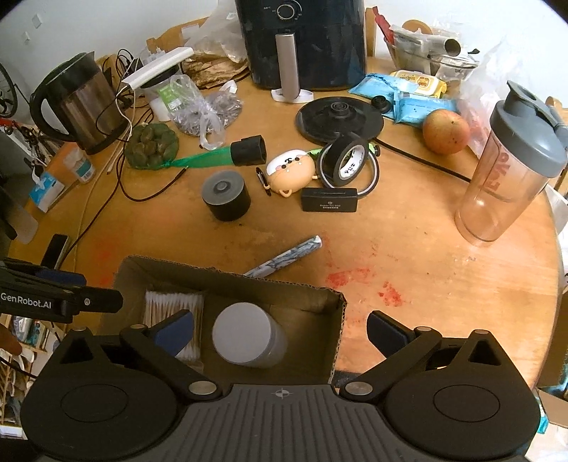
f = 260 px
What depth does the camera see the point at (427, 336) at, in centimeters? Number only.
8.1

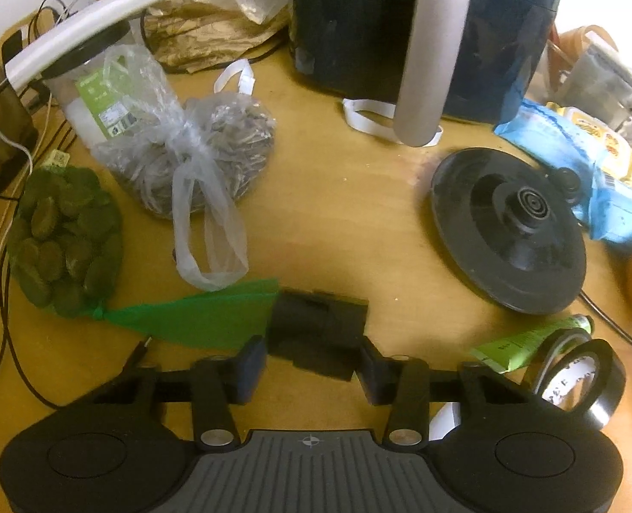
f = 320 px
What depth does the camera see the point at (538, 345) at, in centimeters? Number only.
13.8

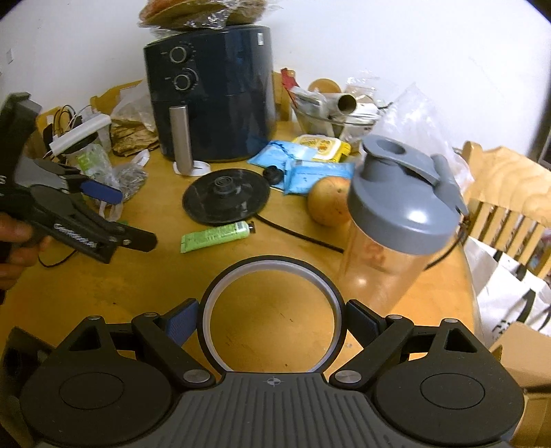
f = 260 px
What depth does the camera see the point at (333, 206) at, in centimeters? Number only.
28.4

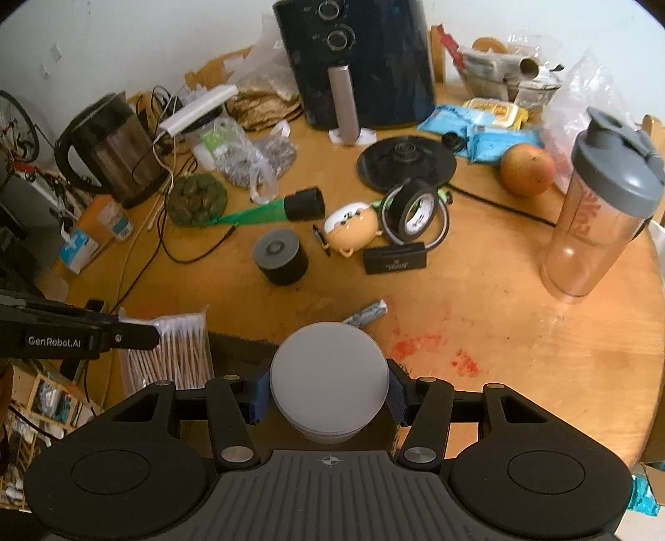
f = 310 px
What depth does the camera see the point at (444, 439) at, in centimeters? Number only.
6.3

